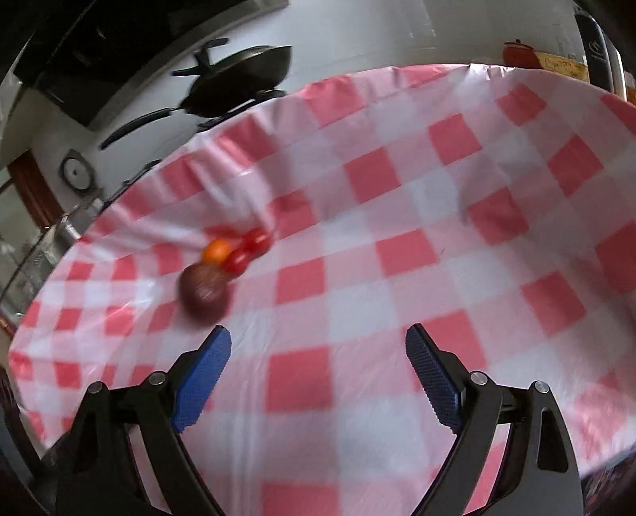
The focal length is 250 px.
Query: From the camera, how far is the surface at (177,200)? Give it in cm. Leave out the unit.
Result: 28.5
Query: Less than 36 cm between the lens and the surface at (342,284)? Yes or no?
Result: Yes
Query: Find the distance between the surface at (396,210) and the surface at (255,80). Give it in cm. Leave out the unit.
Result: 40.9
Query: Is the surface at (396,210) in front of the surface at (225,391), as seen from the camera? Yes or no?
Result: No
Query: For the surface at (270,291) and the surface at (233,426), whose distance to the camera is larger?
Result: surface at (270,291)
